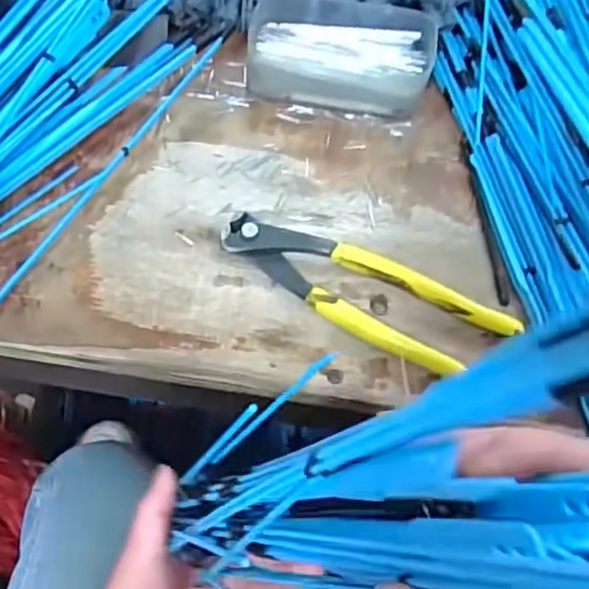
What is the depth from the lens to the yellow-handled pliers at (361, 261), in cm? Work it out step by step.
Opposite edges: (243, 213), (502, 335)
Physical size across the view ~ 15.7 cm
Size in the image = sqrt((502 - 243)**2 + (335 - 213)**2) = 286 px
Focal length ~ 680 px
Depth = focal length * physical size / size in the image = 680 * 15.7 / 286 = 37.3 cm
